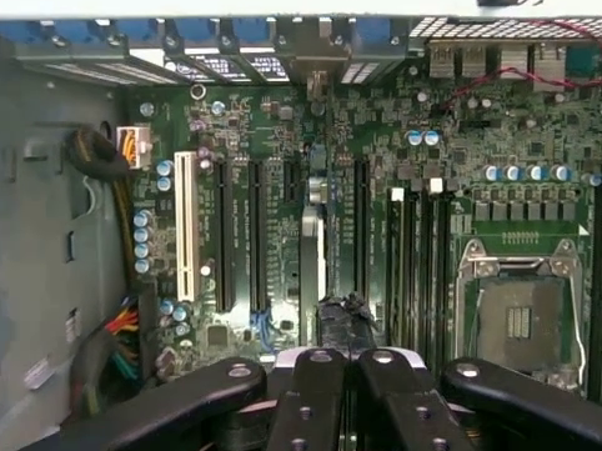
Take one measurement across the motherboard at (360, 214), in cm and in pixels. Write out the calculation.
Real size ~ 27.4 cm
Opposite edges: (136, 213), (600, 217)
Size in the image = sqrt((600 - 136)**2 + (217 - 213)**2) = 464 px
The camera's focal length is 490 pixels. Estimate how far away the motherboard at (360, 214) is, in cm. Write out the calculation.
Depth = focal length * real size / size in the image = 490 * 27.4 / 464 = 28.9 cm
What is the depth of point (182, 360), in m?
0.30
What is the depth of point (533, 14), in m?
0.14
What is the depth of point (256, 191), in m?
0.29
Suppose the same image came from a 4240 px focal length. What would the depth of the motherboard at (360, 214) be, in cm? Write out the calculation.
Depth = focal length * real size / size in the image = 4240 * 27.4 / 464 = 250.4 cm
